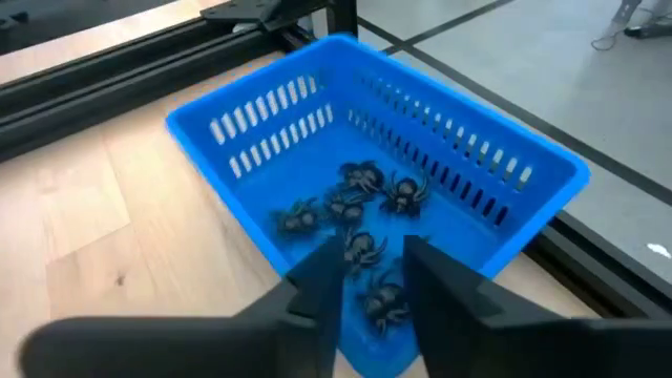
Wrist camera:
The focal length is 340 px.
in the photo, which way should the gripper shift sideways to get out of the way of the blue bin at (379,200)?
Left
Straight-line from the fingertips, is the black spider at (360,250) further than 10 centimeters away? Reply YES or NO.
NO
